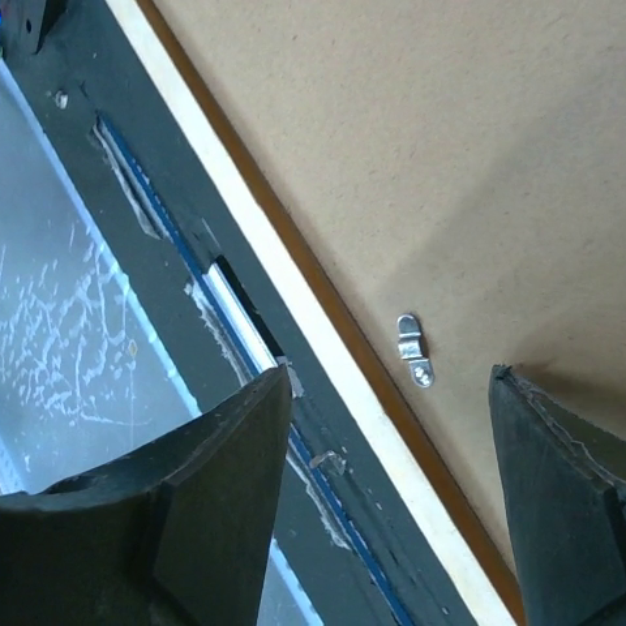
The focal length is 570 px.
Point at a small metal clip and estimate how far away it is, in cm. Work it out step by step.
Pixel: (411, 348)
Edges: (402, 316), (423, 386)
Apparent span = sqrt((423 - 402)^2 + (386 - 316)^2) = 73 px
Physical span: about 2.2 cm
Distance = focal length * physical span / apparent span = 570 * 2.2 / 73 = 17.2 cm
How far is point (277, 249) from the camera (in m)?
0.19
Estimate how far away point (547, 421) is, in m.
0.10
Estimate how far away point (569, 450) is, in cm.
8.9
